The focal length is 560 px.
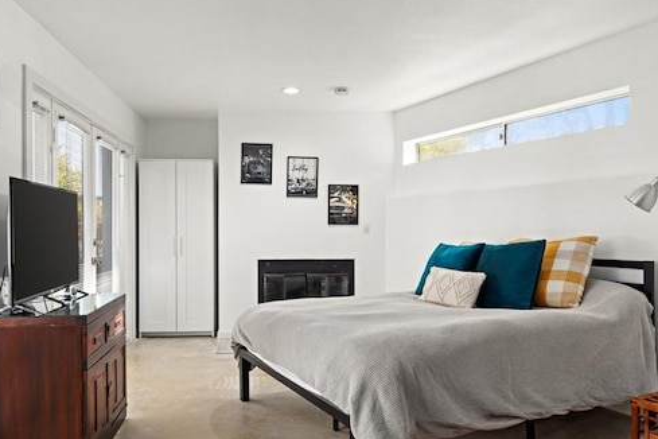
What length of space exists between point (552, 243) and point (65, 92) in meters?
3.52

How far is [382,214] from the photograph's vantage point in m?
6.28

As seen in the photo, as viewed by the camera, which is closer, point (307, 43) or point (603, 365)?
point (603, 365)

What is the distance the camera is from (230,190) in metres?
6.06

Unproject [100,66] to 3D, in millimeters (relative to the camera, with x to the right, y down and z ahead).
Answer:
(-1821, -1215, 4374)

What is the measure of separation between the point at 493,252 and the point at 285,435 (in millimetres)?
1867

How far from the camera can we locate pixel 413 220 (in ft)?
18.7

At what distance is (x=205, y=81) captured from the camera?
4.88m

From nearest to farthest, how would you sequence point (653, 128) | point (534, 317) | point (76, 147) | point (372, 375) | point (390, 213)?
point (372, 375)
point (534, 317)
point (653, 128)
point (76, 147)
point (390, 213)

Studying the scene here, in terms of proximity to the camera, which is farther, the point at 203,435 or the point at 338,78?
the point at 338,78

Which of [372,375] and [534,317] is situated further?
[534,317]

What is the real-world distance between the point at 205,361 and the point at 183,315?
4.25 feet

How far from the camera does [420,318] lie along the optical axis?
310 cm

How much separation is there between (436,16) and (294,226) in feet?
10.5

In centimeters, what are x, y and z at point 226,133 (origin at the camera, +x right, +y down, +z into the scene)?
(-112, -94, 607)

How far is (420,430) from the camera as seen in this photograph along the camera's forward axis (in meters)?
2.47

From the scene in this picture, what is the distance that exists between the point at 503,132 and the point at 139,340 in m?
4.29

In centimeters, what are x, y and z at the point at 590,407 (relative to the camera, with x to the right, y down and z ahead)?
(138, 100, 299)

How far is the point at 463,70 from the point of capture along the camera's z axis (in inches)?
182

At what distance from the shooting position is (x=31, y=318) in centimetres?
254

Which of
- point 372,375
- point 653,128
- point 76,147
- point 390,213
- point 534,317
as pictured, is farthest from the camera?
point 390,213

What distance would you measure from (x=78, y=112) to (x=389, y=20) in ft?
8.02

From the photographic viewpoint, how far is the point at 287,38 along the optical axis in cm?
381
